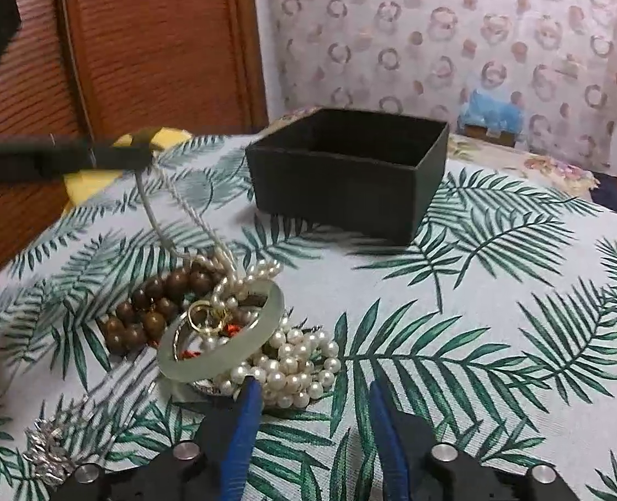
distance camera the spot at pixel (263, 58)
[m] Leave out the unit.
2.04
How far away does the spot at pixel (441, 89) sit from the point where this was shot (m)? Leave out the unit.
1.80
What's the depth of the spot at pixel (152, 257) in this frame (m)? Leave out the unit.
0.24
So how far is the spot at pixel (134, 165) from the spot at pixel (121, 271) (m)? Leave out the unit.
0.10
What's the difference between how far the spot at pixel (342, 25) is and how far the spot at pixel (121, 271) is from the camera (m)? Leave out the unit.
1.57
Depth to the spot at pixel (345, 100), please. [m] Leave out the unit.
2.11
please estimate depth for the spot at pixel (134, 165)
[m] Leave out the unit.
0.17
